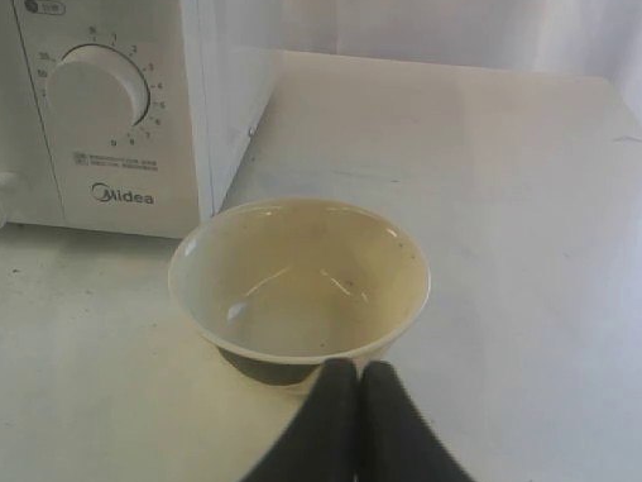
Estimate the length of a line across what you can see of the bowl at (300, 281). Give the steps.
Physical size ≈ 12.2 cm
Edges: (187, 312), (424, 258)
Size in the image = √((424 − 187)² + (312 − 258)²) = 243 px
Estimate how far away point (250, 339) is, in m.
0.343
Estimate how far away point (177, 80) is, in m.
0.323
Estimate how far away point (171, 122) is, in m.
0.339
